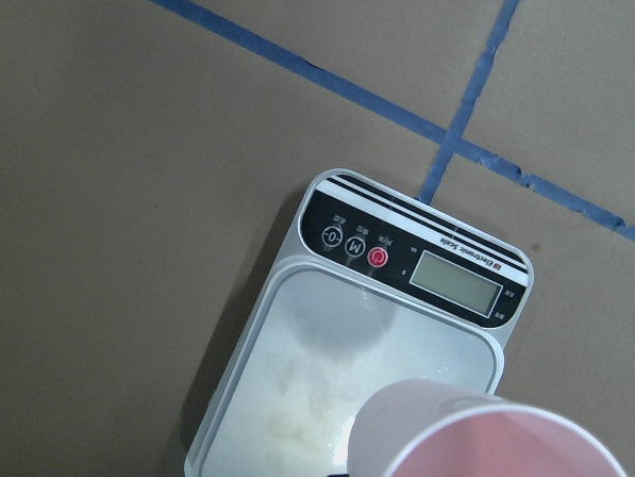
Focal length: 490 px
distance camera point 462,256
In mm, please. Roughly is fine. Return JSON.
=> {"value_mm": 290}
Give me the depth of point 286,55. In mm, please. Roughly is fine. Return JSON.
=> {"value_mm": 289}
how far away is point 219,215 from the camera in this shot
In mm, please. Roughly is fine. Return JSON.
=> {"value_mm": 293}
Find the distance between point 300,263 and point 462,256. In mm, please. Roughly is fine. Return JSON.
=> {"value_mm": 97}
What is the distance between the camera and point 300,263, in mm? Roughly is fine. Return JSON.
=> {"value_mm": 266}
Work out how far point 67,392 is from the camera's viewpoint. In mm, please. Roughly is fine. Return JSON.
=> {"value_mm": 292}
Tell me how far into the scene point 525,352 sits, measured from the camera. In mm, please. Roughly is fine. Return JSON.
=> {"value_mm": 322}
